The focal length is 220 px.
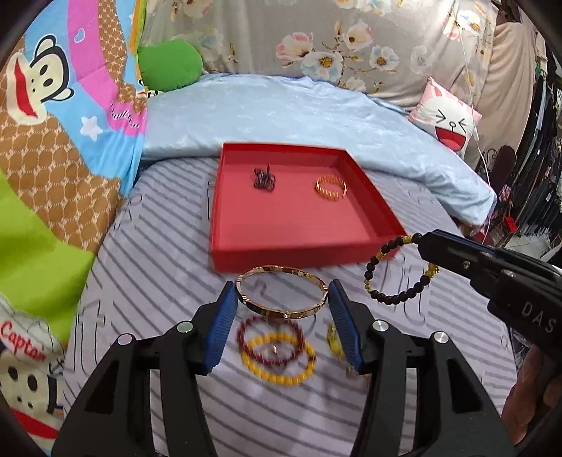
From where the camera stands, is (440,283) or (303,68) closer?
(440,283)

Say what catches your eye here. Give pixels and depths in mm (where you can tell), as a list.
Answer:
- gold ring bracelet (330,188)
- cartoon blanket (53,123)
- yellow bead bracelet (281,362)
- gold bangle (283,297)
- green cushion (170,63): 622 mm
- pink face pillow (446,118): 748 mm

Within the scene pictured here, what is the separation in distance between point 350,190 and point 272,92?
0.600m

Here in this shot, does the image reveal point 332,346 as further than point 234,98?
No

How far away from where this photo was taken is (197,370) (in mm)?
63

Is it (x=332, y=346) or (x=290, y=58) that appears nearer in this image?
(x=332, y=346)

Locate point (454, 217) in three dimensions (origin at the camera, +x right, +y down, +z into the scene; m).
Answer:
(0.543, -0.034, 0.518)

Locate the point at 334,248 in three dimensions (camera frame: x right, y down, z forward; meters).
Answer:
(0.058, 0.021, 0.227)

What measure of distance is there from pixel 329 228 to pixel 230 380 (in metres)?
0.233

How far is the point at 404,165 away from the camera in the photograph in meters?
0.452

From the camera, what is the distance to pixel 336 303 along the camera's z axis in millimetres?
102

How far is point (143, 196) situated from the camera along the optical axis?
0.301 m

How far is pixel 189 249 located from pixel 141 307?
95 mm

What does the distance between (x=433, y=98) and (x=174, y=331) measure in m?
1.315

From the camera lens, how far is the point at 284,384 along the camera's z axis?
163mm

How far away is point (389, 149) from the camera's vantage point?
497 mm

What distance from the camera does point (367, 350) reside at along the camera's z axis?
6.6cm

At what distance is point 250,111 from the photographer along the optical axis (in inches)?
20.62
